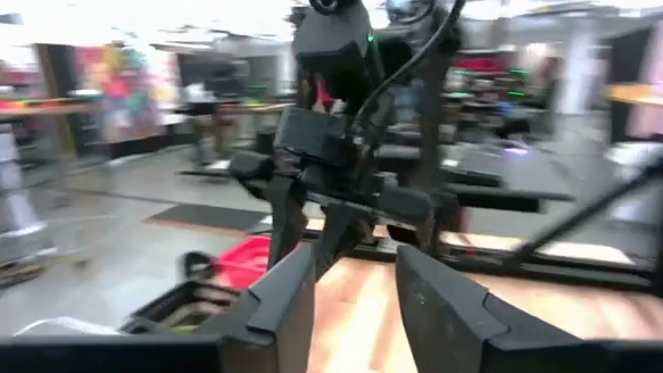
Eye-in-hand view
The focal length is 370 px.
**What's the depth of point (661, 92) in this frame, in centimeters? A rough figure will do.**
Somewhere near 255 cm.

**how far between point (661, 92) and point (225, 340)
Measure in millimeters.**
3438 mm

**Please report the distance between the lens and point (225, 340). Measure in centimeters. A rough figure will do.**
Roughly 4 cm.

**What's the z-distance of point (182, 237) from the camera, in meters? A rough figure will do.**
I'd estimate 2.93 m.

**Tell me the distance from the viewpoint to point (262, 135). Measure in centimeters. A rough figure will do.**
About 456 cm from the camera.

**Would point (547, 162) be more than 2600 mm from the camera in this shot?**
no

